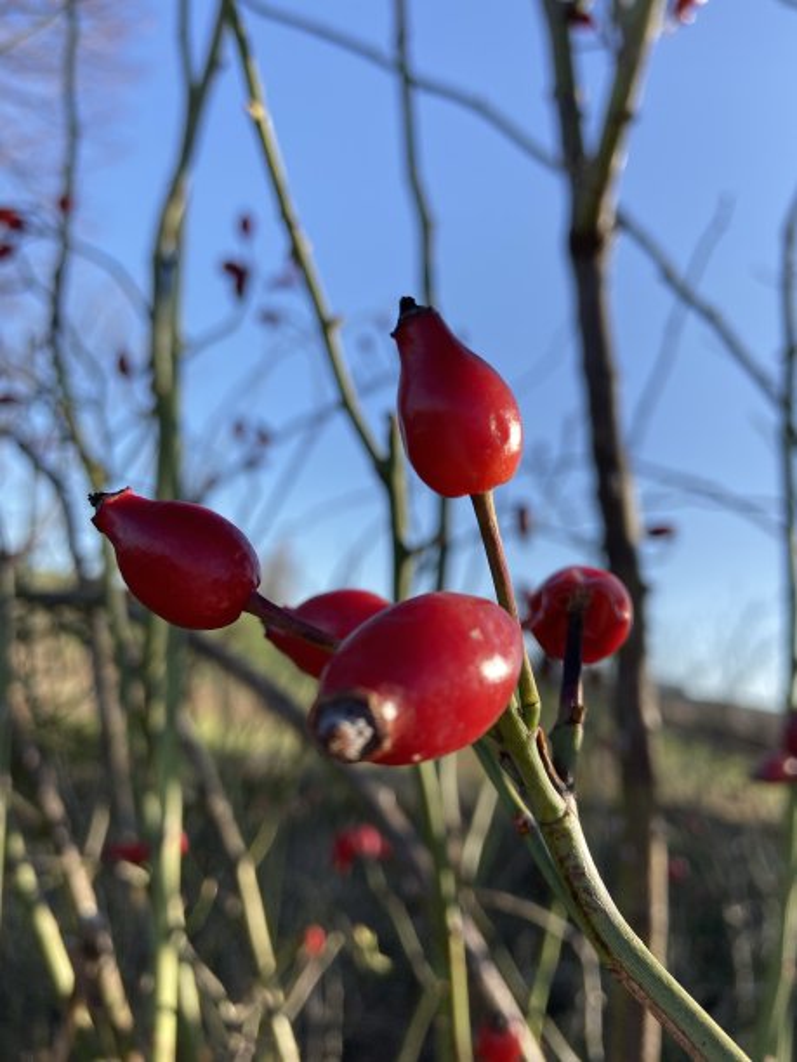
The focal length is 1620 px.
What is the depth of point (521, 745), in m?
0.147
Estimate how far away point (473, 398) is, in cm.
14.9
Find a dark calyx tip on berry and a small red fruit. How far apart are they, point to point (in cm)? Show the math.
Dark calyx tip on berry: pixel (346, 727), depth ≈ 12.3 cm
Small red fruit: pixel (417, 681), depth ≈ 12.8 cm
Difference in the image plane ≈ 0.6 cm
Depth difference = 12.8 − 12.3 = 0.5 cm
Total distance = √(difference in the image plane² + depth difference²) = √(0.6² + 0.5²) = 0.8 cm
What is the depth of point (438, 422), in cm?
14.8
